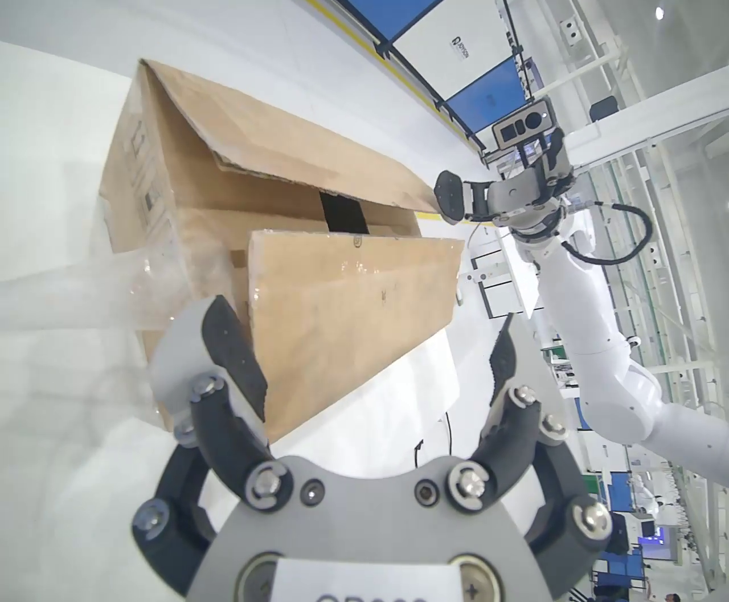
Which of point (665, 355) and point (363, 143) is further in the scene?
point (665, 355)

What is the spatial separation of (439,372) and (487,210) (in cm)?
46.1

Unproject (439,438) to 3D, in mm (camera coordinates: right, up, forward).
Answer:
(447, -917, 1793)

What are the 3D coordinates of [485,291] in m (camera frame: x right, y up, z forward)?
(1.310, 0.114, 3.142)

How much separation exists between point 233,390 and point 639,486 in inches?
255.94

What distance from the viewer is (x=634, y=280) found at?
17.122 feet

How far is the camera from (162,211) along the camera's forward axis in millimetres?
153

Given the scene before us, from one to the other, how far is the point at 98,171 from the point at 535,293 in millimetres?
2021

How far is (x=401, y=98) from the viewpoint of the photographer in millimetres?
2561

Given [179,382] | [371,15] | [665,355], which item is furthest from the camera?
[665,355]

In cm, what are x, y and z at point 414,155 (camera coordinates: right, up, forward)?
(39.3, 135.4, 251.9)

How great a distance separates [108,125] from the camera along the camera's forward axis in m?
0.256

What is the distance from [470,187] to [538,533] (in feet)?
1.063

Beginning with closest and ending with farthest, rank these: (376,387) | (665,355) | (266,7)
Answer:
(376,387)
(266,7)
(665,355)

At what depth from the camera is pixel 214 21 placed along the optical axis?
1.095 m

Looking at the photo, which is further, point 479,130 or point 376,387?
point 479,130

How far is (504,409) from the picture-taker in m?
0.079

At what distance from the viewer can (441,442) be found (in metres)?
1.813

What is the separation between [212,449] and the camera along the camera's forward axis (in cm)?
6.6

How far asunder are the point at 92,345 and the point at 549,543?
32.0cm

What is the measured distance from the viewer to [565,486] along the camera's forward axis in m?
0.068

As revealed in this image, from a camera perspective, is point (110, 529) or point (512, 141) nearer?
point (110, 529)

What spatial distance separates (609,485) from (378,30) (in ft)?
23.788
